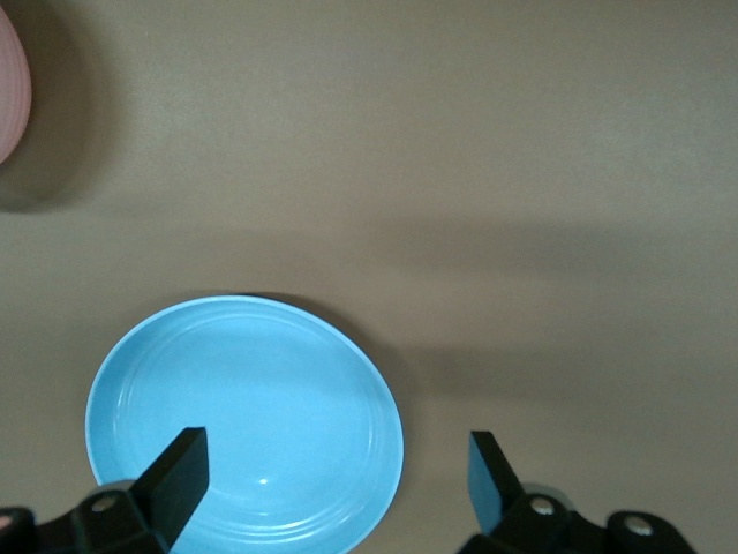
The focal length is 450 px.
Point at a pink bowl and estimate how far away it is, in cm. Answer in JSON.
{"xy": [8, 137], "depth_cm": 23.2}
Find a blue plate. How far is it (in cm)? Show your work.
Position in the image: (295, 409)
Endpoints: (87, 424), (400, 424)
Apparent size = 400 - 87 = 313 px
Physical size: about 19.7 cm
Distance = focal length * physical size / apparent size = 450 * 19.7 / 313 = 28.3 cm
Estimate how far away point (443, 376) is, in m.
0.289
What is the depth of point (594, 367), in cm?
28.6
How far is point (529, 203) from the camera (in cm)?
26.3
